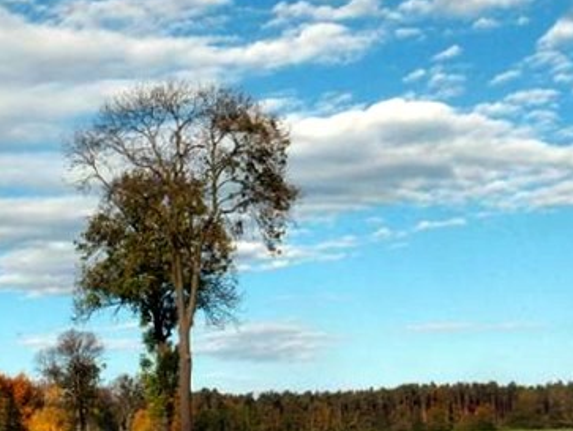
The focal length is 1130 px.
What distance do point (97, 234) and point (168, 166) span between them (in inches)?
185

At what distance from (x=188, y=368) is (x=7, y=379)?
36636 millimetres

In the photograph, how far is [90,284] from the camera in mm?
45264

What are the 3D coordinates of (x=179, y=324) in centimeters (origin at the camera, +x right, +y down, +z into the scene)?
(-416, 422, 4364)

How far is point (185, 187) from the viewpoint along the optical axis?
41.9 metres

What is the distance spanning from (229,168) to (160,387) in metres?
15.4

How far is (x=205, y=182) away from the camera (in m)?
42.0

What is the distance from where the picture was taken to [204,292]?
4469cm

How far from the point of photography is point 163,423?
189 ft

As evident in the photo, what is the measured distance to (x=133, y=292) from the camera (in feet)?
149

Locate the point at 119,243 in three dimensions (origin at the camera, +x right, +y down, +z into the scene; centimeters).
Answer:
(-662, 113, 4440)

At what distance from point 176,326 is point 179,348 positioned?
3.96 m

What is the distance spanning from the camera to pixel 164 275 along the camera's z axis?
45025 millimetres

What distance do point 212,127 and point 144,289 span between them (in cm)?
808

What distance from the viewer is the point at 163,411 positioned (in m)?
56.4

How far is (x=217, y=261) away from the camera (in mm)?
43474

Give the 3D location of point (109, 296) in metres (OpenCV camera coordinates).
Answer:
(-7.18, 3.28, 45.59)
